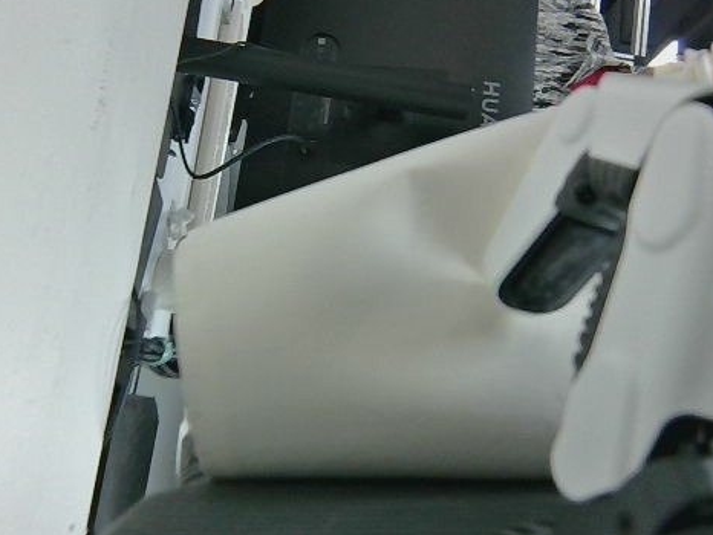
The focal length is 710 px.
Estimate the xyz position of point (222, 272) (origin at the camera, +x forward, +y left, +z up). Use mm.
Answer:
(141, 26, -1)

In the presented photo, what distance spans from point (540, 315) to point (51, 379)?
34.0 cm

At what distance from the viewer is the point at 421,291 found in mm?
135

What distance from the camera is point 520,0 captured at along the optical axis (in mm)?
803

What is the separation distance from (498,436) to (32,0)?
28.7 centimetres

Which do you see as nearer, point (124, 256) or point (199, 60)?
point (124, 256)

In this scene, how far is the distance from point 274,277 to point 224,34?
3.238 feet

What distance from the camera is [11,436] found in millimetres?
360

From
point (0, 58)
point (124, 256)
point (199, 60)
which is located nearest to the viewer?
point (0, 58)

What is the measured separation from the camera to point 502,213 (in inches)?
5.29

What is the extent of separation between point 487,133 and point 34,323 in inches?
11.82

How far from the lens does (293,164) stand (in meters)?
0.766

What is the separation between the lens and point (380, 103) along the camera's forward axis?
2.321 feet

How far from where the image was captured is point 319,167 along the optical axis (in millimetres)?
763

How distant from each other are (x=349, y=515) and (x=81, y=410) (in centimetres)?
38.9

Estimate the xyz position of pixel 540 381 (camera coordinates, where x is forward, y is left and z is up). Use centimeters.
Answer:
(13.6, -3.5, -2.2)

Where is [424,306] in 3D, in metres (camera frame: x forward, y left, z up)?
(0.135, -0.013, -0.007)

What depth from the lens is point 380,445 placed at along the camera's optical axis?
14.6cm

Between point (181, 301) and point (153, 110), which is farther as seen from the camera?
point (153, 110)

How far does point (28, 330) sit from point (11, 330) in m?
0.017

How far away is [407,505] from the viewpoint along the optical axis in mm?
120

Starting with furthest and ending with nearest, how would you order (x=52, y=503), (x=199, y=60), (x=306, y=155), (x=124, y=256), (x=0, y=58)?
(x=306, y=155) > (x=199, y=60) > (x=124, y=256) > (x=52, y=503) > (x=0, y=58)

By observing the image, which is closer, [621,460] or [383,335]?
[621,460]
